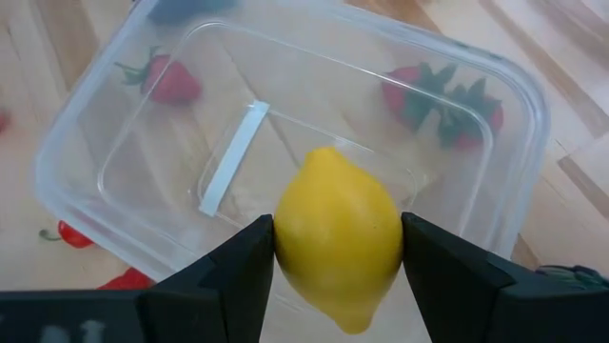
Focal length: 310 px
**Question:** Say whether I should move up or down, in my camera's view, to point at the tupperware at (284, 133). Answer in a sentence.
**Answer:** In this camera frame, the fingers aim at the tupperware at (284, 133) once they move up.

**Question:** How much further along its pointing direction must the tool tip go to reach the level of the tupperware at (284, 133) in metres? Answer in a sentence.
**Answer:** The approach depth from the fingertips to the tupperware at (284, 133) is about 0.105 metres.

**Question:** What's the left-right separation from the fingertips to the tupperware at (284, 133) in metres? Answer in a sentence.
**Answer:** Seen from the wrist camera, the tupperware at (284, 133) is offset from the fingertips by 0.025 metres left.

**Question:** distance gripper fingertips→the lemon at (339, 237) in metres? Answer in a sentence.
**Answer:** Measured at the fingertips, my distance to the lemon at (339, 237) is 0.022 metres.

